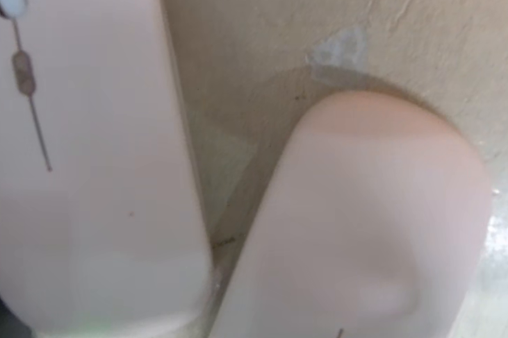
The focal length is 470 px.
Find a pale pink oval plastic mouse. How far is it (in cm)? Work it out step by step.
Pixel: (332, 225)
Opposite edges: (241, 253), (446, 337)
Size in pixels = √((446 − 241)² + (337 − 253)²) = 222 px
Physical size ≈ 5.8 cm
Distance from the camera = focal length × physical size / size in pixels = 470 × 5.8 / 222 = 12.3 cm
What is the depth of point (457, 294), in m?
0.124
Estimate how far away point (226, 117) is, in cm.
12.3
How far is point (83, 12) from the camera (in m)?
0.099
